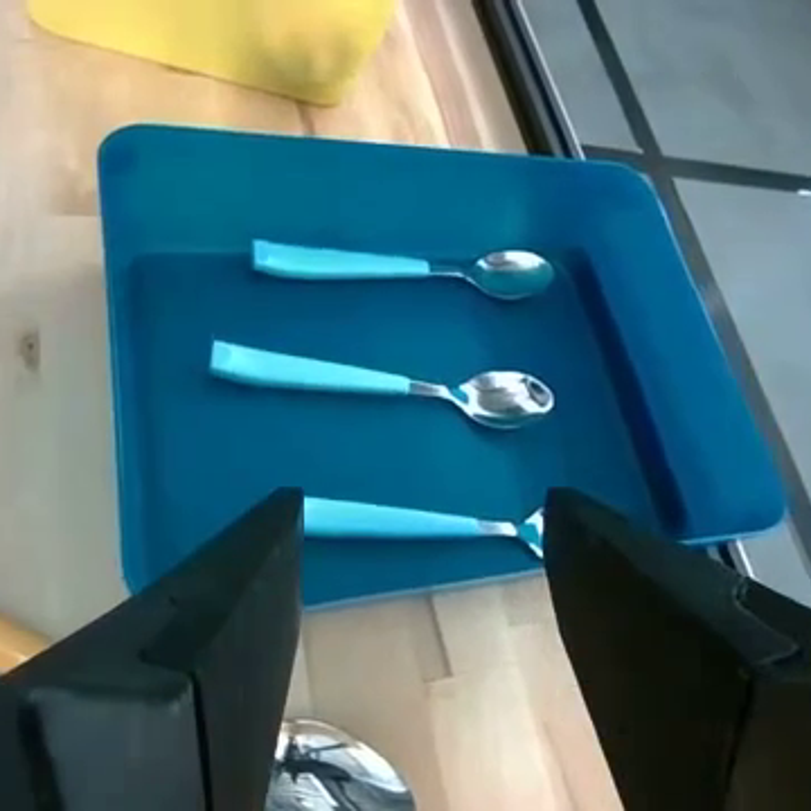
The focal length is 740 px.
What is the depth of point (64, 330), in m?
0.302
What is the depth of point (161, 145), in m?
0.280
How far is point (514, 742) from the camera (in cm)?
28.4
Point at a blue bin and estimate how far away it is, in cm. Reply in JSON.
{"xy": [163, 519], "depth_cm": 28.0}
